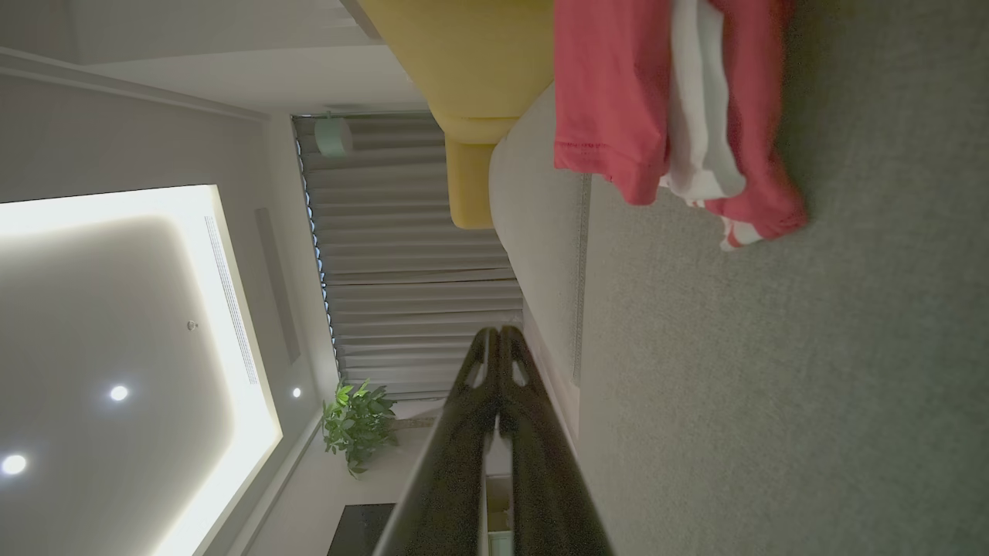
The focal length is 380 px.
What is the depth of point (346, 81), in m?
2.072
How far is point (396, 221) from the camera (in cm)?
354.9
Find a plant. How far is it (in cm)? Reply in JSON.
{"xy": [358, 415], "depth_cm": 333.6}
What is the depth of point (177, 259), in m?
2.191
